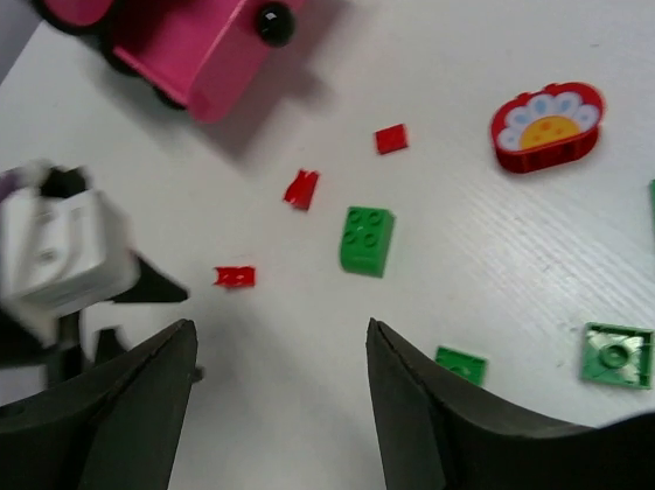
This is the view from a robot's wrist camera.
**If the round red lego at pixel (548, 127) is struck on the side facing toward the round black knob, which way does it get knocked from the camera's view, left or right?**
Right

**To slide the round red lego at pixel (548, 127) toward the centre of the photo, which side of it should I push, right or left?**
Right

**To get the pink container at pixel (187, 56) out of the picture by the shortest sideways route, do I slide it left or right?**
Left

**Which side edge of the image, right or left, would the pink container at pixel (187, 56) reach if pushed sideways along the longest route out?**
Right

